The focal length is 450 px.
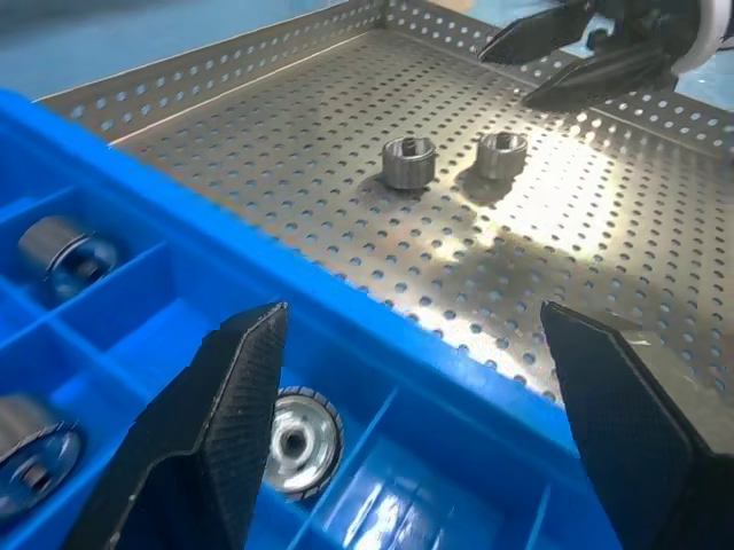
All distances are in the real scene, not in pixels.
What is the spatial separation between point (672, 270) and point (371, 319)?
24.6 centimetres

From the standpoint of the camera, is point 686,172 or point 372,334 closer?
point 372,334

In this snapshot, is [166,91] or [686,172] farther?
[686,172]

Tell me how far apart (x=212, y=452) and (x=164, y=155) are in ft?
0.964

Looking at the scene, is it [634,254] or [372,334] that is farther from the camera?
[634,254]

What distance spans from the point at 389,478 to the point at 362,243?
0.145m

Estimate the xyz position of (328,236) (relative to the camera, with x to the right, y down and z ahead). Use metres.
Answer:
(-0.025, -0.024, 0.273)

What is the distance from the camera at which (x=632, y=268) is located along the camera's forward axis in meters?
0.291

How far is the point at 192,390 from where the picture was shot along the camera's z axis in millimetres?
66

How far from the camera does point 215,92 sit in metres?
0.364

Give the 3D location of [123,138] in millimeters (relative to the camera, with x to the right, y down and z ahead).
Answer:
(-170, -96, 307)

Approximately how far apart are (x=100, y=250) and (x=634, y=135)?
1.450 ft

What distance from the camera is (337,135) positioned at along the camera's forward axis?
1.164 ft

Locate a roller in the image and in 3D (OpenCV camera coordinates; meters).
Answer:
(299, 426), at (-0.023, 0.049, 0.147)

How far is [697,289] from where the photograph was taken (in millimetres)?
286

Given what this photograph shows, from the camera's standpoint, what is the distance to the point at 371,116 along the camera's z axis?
1.256 feet

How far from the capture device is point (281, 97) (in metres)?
0.388

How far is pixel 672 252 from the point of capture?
0.309 meters
